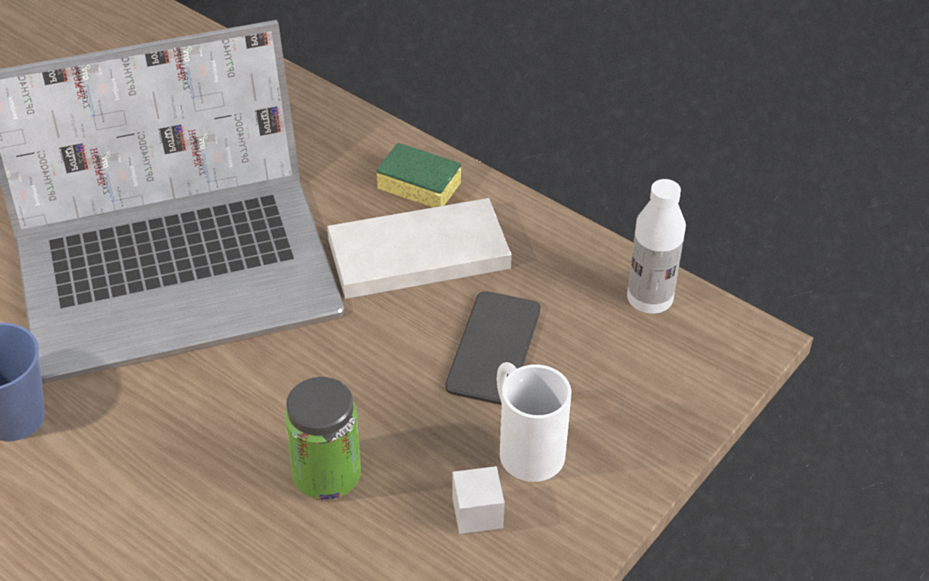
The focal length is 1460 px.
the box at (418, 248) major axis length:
0.20 meters
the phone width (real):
0.07 meters
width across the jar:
0.07 meters
